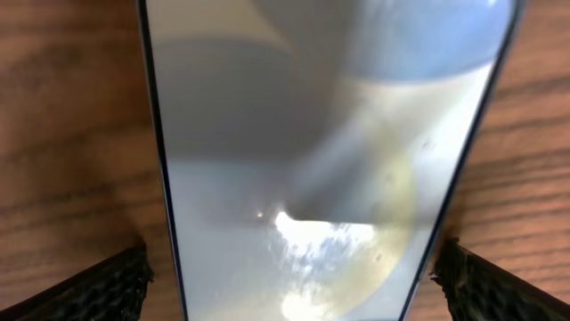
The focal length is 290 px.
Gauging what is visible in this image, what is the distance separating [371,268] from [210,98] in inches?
2.98

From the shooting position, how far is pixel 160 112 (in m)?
0.07

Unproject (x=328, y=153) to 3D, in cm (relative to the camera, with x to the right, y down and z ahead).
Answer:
(1.1, -0.2, 7.8)

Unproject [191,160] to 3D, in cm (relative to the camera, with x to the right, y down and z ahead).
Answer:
(-2.6, 0.0, 8.0)

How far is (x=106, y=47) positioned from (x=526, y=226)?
129 mm

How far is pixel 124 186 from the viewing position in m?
0.08

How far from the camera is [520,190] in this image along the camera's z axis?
0.09m

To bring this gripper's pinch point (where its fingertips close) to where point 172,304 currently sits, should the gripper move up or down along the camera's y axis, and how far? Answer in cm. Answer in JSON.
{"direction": "down", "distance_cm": 1.9}

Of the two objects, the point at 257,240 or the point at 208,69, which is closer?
the point at 208,69

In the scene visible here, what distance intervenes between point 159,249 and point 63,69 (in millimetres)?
58

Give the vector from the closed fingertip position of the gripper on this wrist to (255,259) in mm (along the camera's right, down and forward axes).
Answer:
(-9, -1, 1)

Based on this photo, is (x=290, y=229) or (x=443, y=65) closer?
(x=443, y=65)

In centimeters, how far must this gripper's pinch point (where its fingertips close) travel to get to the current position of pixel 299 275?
0.9

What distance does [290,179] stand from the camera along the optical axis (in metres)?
0.08

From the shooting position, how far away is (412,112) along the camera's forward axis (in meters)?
0.07

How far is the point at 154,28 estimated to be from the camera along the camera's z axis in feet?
0.21

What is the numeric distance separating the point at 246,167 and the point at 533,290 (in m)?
0.07

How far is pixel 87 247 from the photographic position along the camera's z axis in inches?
3.68

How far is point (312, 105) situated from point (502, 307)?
0.222 ft

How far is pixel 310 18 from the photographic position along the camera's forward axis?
0.06 metres

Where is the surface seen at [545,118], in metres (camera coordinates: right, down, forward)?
(0.068, -0.011, 0.074)

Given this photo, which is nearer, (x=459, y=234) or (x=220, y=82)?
(x=220, y=82)

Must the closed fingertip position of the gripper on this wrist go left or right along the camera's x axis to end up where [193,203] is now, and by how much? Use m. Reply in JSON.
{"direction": "left", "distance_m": 0.026}

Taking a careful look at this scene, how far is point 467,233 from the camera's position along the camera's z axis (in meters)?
0.09
